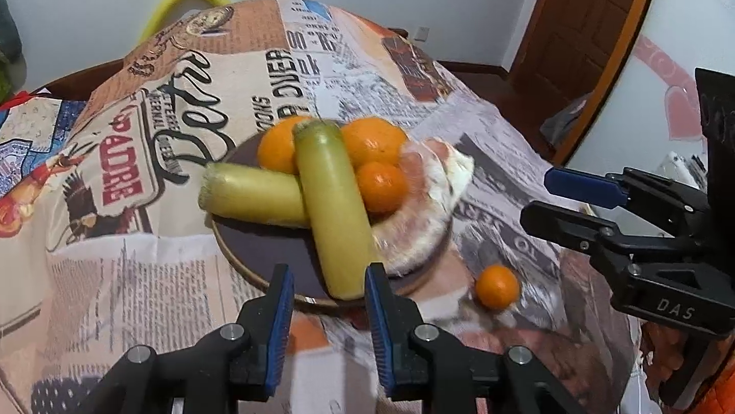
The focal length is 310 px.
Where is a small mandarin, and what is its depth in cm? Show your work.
Location: (382, 186)
Edges: (374, 161), (393, 213)
Size in the image = √((393 − 374)² + (213 − 161)²) = 55 px
Real size ≈ 3.7 cm
Depth = focal length × real size ÷ size in the image = 310 × 3.7 ÷ 55 = 20.9 cm
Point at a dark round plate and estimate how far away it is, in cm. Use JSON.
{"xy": [254, 244], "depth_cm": 21.2}
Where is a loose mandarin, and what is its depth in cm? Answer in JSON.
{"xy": [497, 286], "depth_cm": 19.1}
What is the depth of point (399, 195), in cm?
20.9
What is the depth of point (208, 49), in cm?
42.5
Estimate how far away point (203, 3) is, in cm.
109.5
